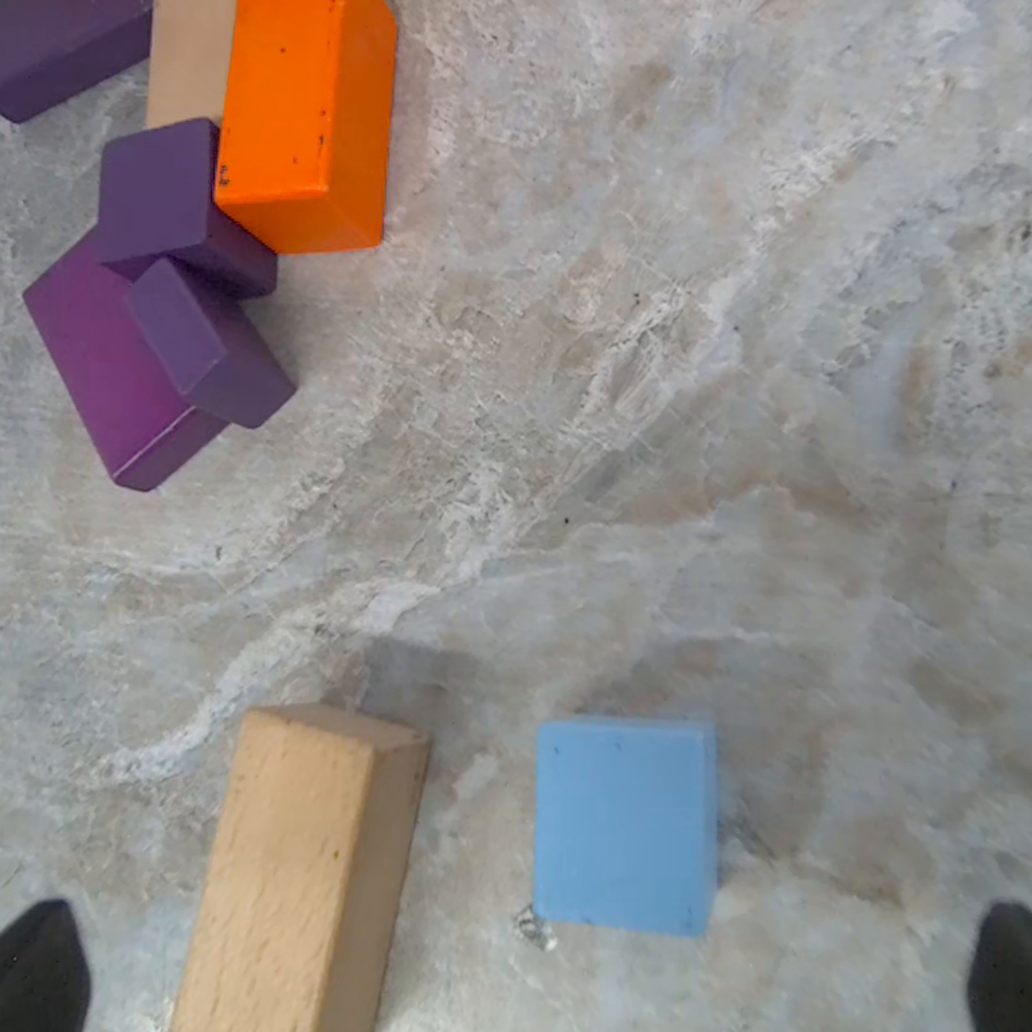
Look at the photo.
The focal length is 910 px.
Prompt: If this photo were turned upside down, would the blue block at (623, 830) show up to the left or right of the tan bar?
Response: left

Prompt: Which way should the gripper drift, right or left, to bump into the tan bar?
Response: left

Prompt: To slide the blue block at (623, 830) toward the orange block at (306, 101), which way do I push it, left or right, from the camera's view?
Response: left

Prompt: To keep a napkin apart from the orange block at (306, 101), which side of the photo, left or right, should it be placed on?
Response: right

